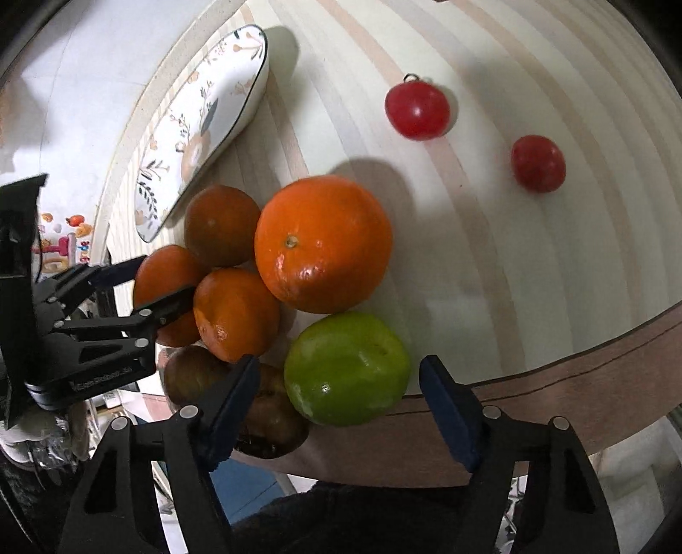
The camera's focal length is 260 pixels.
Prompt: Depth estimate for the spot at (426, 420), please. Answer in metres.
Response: The depth is 0.124 metres.

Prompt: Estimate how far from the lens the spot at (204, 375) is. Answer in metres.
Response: About 0.163 metres from the camera.

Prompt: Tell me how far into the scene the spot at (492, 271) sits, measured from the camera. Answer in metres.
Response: Close to 0.101 metres.

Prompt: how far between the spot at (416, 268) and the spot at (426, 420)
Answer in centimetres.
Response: Roughly 8.1 centimetres.

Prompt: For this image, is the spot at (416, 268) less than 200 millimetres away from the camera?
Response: yes

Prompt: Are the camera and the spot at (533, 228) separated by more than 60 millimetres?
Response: yes

